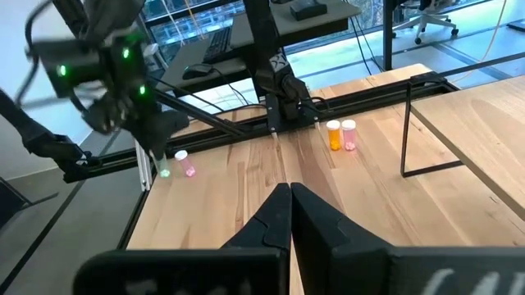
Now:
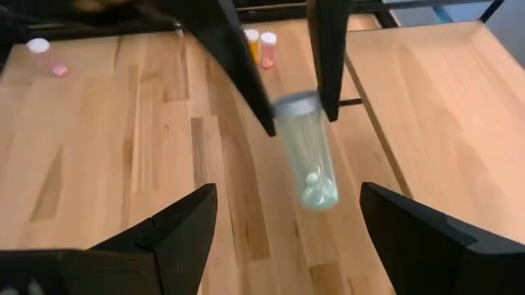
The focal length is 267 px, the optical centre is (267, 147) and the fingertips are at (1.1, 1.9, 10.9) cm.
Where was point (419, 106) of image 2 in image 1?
[512, 141]
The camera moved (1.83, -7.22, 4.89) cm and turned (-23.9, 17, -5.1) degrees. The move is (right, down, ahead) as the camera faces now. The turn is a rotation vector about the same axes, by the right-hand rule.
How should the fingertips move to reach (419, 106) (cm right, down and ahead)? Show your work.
In image 1: (512, 141)
Lens distortion: small
With the camera's turn undone = (512, 141) rotated by (23.9, -17, 5.1) degrees = (410, 51)
Parallax in y = 51 - 106 = -55 px
Pixels from centre = 51 - 147 = -96 px
Depth = (focal length × move down - pixels from centre × move ahead) / parallax = (267 × (-7.22) - (-96) × 4.89) / (-55) = (-1927.74 - (-469.44)) / (-55) = -1458.3 / (-55) = 26.5 cm
Right of the camera = (x - centre x) × depth / focal length = (419 - 267) × 26.5 / 267 = 15.1 cm
Down from the camera = (y - centre y) × depth / focal length = (106 - 147) × 26.5 / 267 = -4.1 cm
From the fingertips = (right, down, depth) - fingertips = (15.1, -4.1, 26.5) - (1.1, 1.9, 10.9) = (14.0, -6.0, 15.6) cm
Would closing now pinch that exact spot? no
